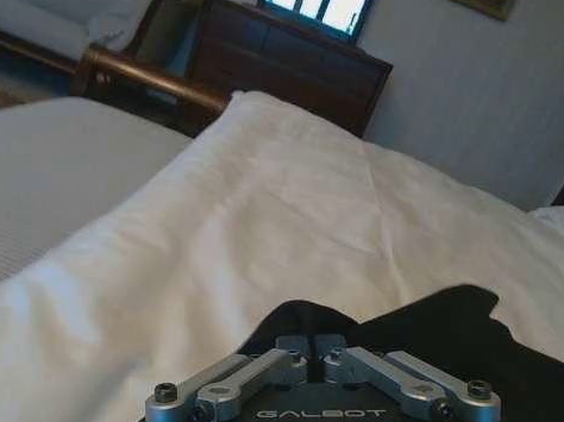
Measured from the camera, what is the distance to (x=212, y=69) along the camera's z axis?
111.06 inches

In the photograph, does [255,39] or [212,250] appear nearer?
[212,250]

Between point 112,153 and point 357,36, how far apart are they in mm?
2473

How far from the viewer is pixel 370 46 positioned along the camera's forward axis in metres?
3.173

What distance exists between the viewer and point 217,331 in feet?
1.050

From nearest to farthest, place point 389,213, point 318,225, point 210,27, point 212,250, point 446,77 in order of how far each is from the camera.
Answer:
point 212,250 < point 318,225 < point 389,213 < point 210,27 < point 446,77

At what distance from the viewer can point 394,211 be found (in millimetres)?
734

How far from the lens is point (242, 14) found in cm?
271.4

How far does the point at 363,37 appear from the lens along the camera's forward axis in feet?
10.357

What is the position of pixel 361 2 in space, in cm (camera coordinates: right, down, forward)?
(50.8, -133.1, 307.3)

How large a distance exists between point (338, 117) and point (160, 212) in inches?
98.82

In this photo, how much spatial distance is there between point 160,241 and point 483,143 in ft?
10.913

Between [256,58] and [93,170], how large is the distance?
2.040 meters

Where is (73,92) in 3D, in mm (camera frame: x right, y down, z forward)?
(-619, -352, 1408)

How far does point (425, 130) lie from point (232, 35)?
1.475 metres

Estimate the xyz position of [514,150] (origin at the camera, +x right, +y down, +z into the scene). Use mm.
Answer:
(1636, -425, 3317)

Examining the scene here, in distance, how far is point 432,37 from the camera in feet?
10.266

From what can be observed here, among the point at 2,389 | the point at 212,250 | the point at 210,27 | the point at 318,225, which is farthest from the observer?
the point at 210,27

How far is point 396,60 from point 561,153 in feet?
4.402

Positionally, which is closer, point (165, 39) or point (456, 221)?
point (456, 221)

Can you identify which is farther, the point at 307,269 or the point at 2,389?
the point at 307,269

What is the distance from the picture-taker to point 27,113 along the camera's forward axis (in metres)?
1.091

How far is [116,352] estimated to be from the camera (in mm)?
261
